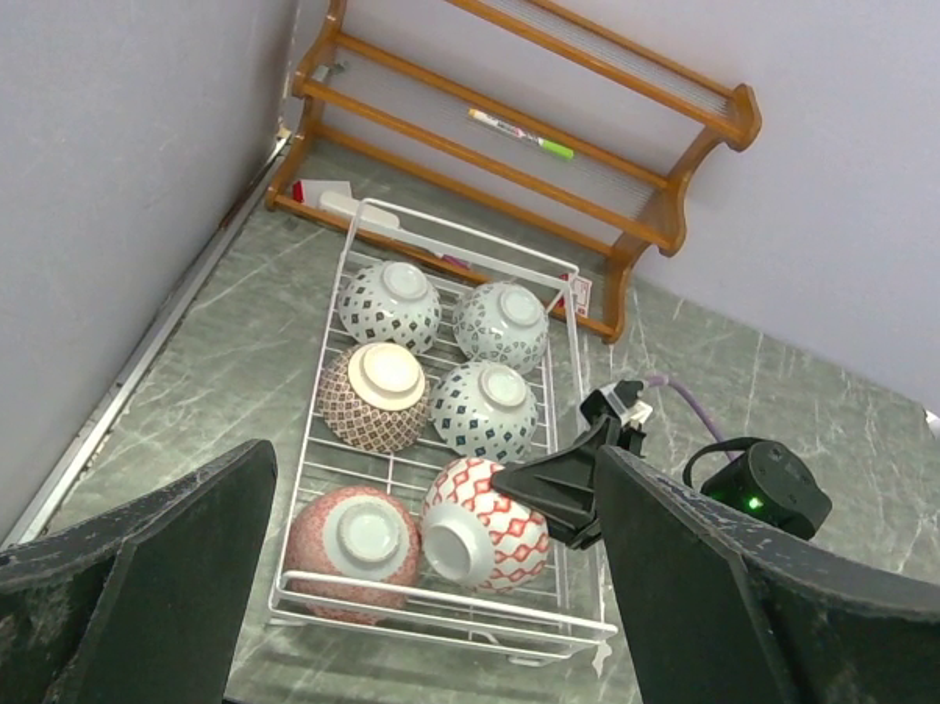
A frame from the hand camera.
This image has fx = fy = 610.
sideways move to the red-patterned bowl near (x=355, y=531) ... Left: 2.7 inches
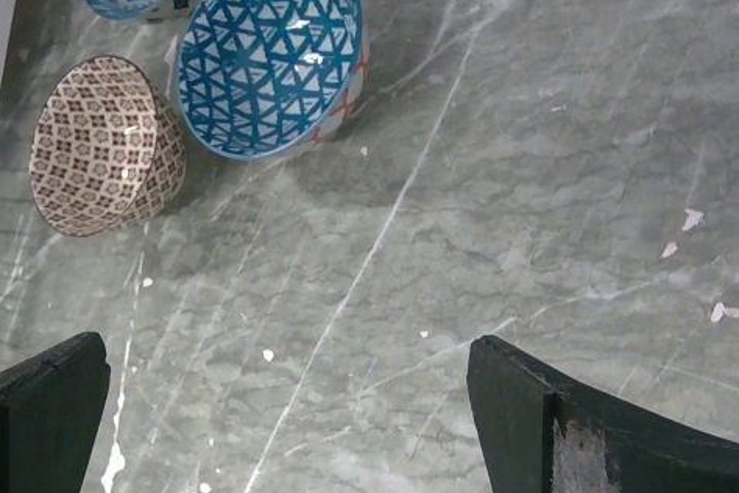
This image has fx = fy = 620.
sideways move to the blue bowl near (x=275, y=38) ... Left: 0.7 inches
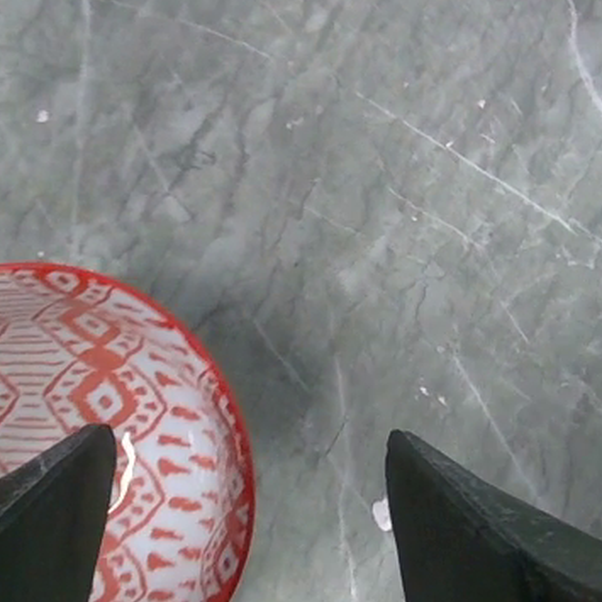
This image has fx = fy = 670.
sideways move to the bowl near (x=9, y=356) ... Left: 3.1 inches
